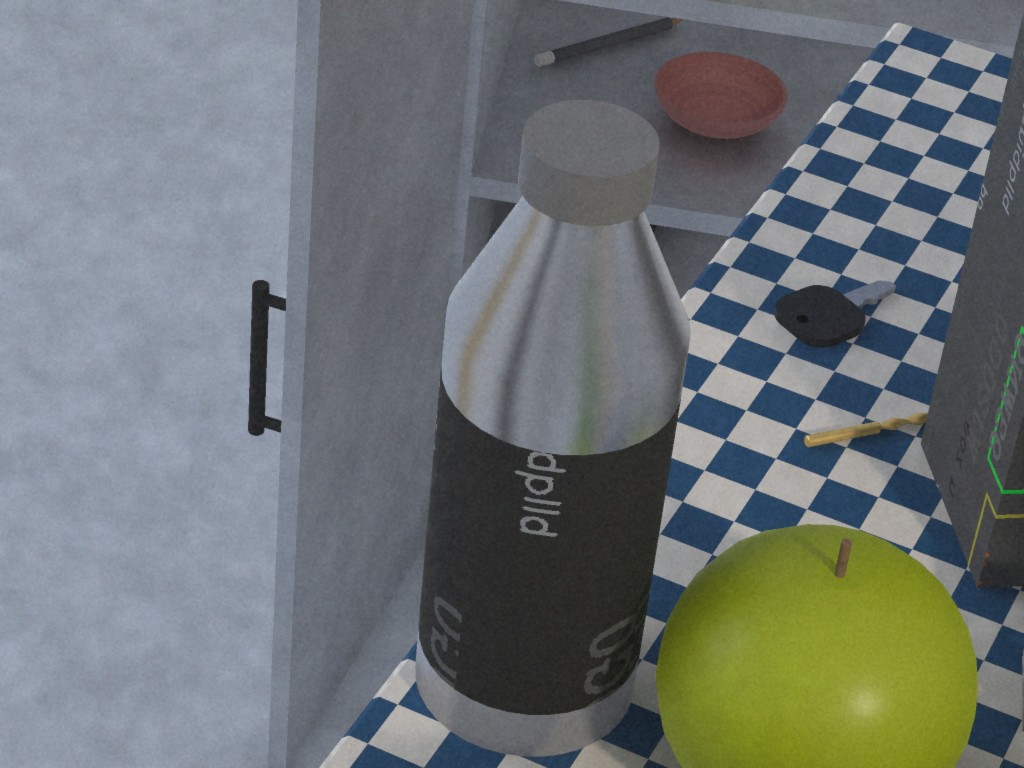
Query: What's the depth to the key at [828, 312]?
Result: roughly 32.0 inches
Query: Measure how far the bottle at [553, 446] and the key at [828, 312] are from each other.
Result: roughly 9.2 inches
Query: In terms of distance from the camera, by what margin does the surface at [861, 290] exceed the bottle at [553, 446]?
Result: roughly 8.8 inches
